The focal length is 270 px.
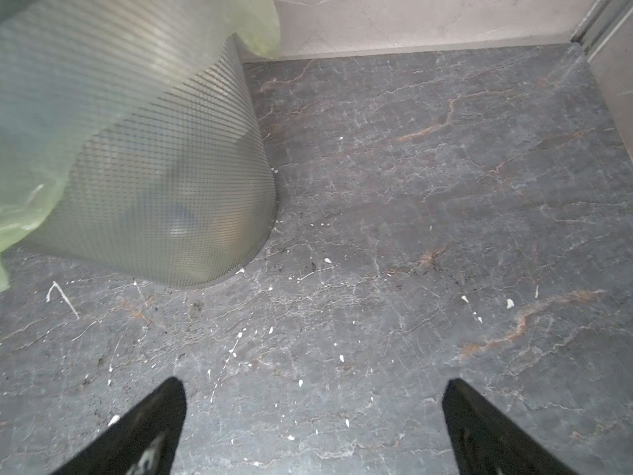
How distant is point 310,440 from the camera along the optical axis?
0.883ft

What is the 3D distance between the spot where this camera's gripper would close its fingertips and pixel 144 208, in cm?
14.8

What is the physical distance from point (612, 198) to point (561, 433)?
268 mm

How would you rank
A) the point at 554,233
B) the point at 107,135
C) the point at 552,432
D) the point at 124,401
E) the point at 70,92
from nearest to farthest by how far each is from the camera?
the point at 70,92, the point at 107,135, the point at 552,432, the point at 124,401, the point at 554,233

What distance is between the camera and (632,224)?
315 millimetres

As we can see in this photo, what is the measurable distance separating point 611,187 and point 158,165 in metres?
0.50

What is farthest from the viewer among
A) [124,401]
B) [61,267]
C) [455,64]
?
[455,64]

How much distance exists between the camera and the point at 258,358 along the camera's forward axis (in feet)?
0.98

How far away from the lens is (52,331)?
1.078ft

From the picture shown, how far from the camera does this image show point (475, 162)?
360 millimetres

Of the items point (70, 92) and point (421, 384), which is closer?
point (70, 92)

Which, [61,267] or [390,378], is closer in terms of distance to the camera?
[390,378]

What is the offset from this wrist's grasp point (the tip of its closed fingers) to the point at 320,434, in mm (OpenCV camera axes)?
(2, 137, 175)

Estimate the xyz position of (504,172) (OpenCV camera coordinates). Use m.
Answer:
(0.251, -0.080, 0.351)

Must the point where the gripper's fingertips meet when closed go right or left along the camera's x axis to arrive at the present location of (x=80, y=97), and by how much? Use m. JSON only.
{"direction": "left", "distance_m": 0.090}

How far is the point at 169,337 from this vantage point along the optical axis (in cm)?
31.4

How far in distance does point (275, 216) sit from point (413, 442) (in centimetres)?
27.9

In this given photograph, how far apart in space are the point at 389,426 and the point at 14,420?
41.3 cm

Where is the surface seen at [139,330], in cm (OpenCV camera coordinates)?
(-21.1, 10.4, 32.0)

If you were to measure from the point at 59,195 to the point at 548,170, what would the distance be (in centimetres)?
48.7

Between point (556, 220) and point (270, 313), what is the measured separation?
1.198 ft

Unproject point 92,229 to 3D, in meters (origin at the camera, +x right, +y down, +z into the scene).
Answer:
(-0.132, -0.004, 0.158)

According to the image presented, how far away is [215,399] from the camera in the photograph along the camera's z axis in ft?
0.95

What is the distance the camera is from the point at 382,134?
1.271 ft

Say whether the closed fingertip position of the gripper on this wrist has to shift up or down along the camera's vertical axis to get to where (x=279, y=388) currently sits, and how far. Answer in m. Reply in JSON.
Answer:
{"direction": "down", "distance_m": 0.101}

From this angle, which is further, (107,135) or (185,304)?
(185,304)

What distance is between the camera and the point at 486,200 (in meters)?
0.34
